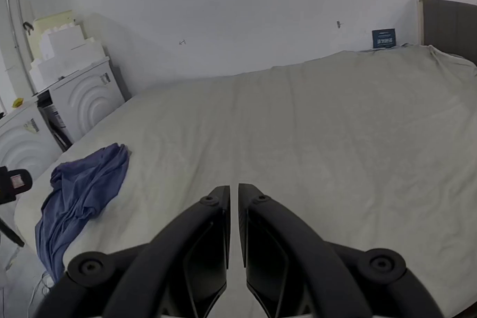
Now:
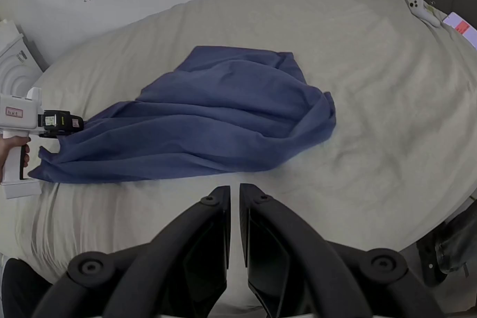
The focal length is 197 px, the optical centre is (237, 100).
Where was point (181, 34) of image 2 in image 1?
[295, 110]
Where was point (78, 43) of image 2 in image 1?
[165, 82]
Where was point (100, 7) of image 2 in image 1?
[195, 53]
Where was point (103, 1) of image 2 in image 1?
[199, 48]
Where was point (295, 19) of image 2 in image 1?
[405, 113]
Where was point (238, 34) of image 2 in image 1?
[357, 124]
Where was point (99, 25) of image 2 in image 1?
[191, 70]
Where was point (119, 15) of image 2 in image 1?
[213, 65]
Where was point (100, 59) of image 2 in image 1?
[203, 113]
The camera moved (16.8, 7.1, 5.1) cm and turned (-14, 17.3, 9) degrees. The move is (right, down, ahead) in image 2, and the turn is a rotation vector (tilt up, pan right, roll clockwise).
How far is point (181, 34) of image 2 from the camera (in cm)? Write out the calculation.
In image 1: (295, 110)
Lens distortion: too large to triangulate
Depth ~ 58.9 cm
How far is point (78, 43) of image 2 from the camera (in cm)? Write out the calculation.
In image 1: (165, 82)
Lens distortion: too large to triangulate
Depth ~ 105.5 cm
